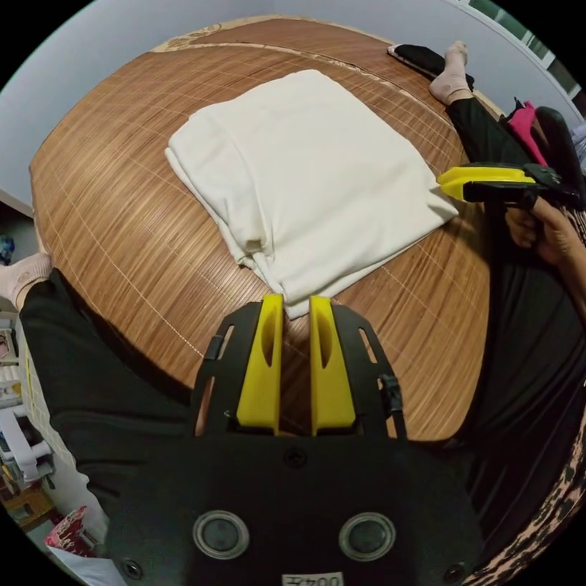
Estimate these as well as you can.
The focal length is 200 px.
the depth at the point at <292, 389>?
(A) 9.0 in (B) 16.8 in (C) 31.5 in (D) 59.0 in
(A)
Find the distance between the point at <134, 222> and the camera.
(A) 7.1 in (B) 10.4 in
(B)
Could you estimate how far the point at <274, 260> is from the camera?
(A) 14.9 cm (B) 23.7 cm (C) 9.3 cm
(B)
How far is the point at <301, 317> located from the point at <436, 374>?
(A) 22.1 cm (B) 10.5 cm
(A)
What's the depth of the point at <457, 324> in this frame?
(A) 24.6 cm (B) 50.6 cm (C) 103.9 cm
(A)
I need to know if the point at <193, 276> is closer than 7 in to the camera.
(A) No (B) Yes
(A)
